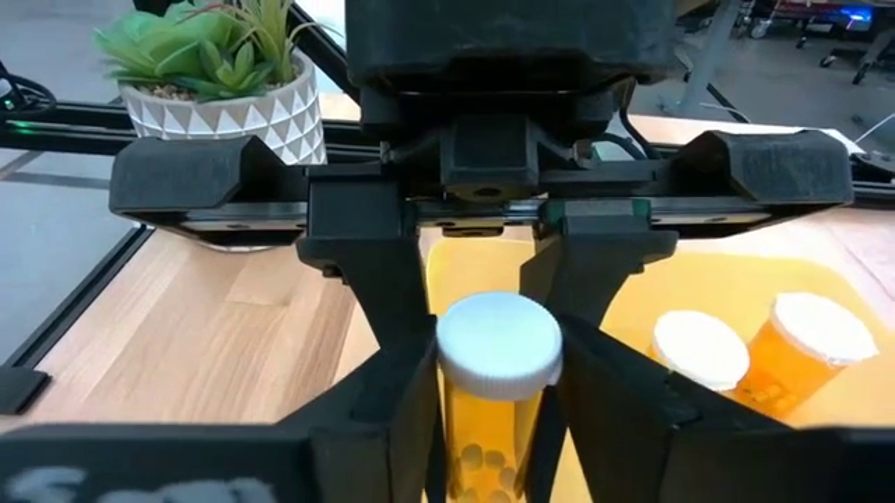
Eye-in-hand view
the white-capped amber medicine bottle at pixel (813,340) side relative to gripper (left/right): Right.
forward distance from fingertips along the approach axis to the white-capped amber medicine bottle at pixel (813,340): 10.8 cm.
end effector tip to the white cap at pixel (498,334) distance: 1.5 cm.
